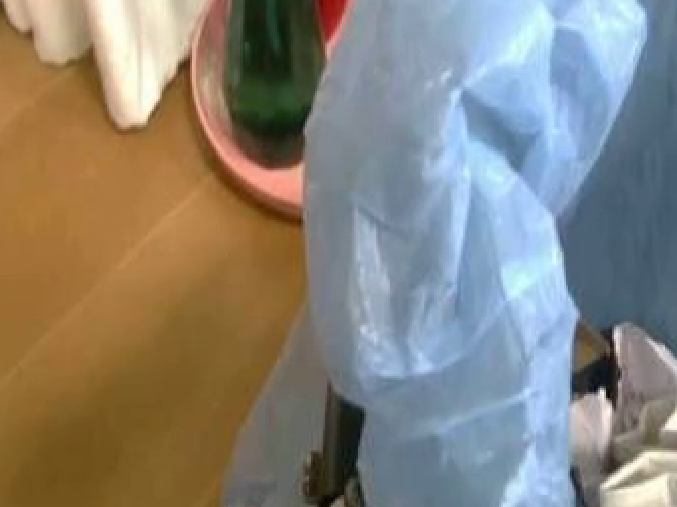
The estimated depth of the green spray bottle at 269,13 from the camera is 45 centimetres.
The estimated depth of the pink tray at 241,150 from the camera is 51 centimetres.
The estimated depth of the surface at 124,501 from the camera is 42 centimetres.
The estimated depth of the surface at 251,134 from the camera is 50 centimetres.
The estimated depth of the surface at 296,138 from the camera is 51 centimetres.
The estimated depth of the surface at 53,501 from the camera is 41 centimetres.
